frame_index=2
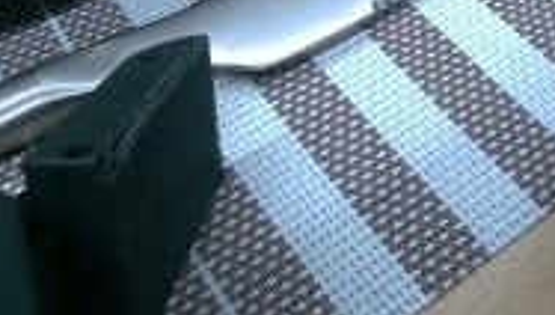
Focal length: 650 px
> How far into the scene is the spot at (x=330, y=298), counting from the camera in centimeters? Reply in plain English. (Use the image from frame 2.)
The camera is 9.3 cm from the spot at (x=330, y=298).
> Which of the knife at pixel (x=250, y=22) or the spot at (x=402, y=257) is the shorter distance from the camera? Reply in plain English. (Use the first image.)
The spot at (x=402, y=257), I think.
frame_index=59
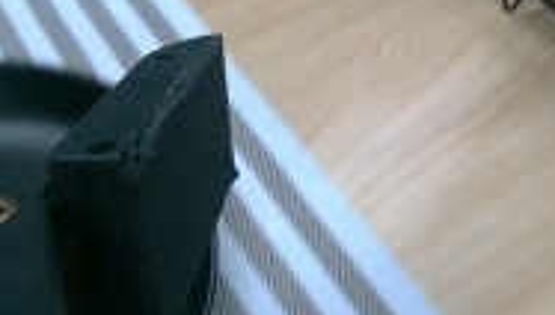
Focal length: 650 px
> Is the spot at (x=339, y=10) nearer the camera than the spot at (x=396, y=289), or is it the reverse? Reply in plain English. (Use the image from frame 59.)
Should be the spot at (x=396, y=289).
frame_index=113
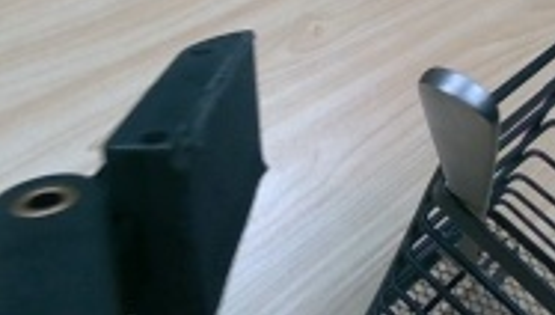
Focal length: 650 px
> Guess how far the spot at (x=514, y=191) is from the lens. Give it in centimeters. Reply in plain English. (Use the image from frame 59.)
I'd estimate 27.8 cm.
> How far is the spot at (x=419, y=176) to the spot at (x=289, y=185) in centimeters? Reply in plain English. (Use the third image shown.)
They're about 6.4 cm apart.
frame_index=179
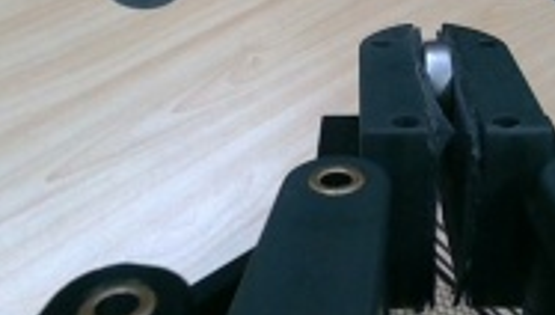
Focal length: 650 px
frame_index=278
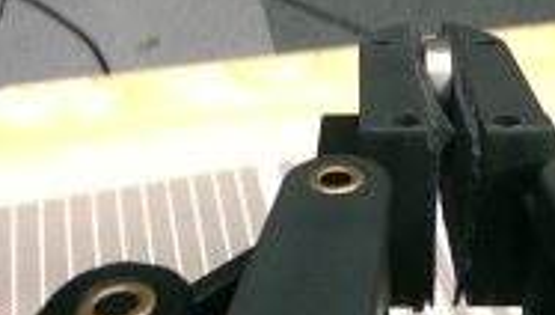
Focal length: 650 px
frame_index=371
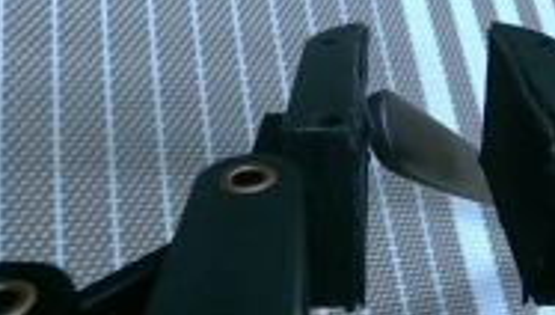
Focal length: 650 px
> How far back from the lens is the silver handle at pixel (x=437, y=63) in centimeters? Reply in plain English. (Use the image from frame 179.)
10.6 cm, roughly.
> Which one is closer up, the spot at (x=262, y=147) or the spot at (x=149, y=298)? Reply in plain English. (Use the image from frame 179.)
The closer one is the spot at (x=149, y=298).
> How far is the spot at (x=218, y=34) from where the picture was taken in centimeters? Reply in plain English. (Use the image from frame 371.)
Approximately 20.1 cm.
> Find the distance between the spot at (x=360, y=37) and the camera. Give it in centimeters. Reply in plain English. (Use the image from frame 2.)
Estimated at 11.7 cm.
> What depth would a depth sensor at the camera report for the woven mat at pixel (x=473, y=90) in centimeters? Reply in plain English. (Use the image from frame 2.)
Close to 10.8 cm.
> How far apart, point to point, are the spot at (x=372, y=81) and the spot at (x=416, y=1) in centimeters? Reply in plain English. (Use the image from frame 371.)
Around 4.3 cm.
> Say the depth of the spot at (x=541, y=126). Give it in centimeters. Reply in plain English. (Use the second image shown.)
Roughly 30.0 cm.
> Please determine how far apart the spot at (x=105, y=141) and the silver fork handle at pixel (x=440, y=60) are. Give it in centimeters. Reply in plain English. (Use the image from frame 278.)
Straight line: 30.7 cm.
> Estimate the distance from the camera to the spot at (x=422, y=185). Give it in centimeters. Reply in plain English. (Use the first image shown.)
Approximately 10.0 cm.
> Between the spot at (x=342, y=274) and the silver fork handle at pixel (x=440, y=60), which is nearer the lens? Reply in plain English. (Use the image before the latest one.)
That's the spot at (x=342, y=274).
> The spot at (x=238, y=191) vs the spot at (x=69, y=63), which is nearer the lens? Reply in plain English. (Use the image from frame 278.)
The spot at (x=238, y=191) sits closer.
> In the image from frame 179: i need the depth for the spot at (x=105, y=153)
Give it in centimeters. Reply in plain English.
About 36.9 cm from the camera.
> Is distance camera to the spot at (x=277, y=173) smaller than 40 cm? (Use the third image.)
Yep
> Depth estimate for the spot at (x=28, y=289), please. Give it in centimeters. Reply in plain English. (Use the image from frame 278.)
That's 34.0 cm.
